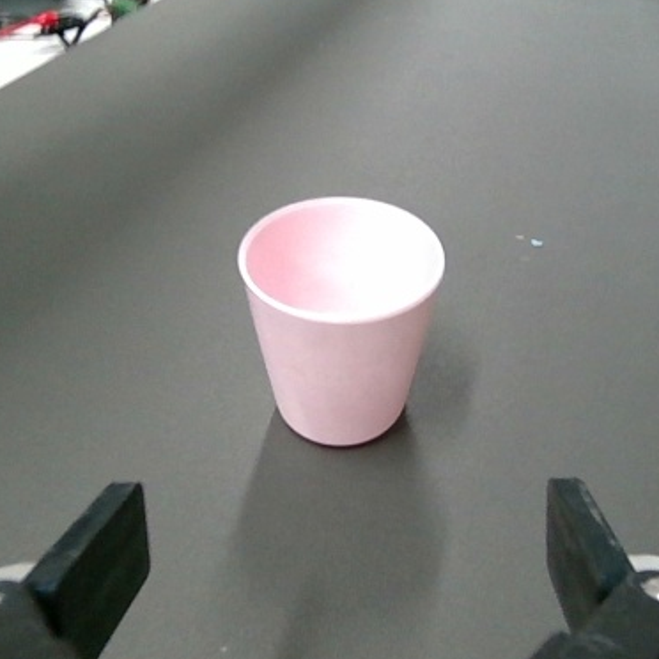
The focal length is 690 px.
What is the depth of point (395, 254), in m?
0.29
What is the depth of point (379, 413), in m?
0.28
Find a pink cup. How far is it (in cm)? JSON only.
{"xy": [341, 323], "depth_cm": 23.0}
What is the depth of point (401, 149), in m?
0.50
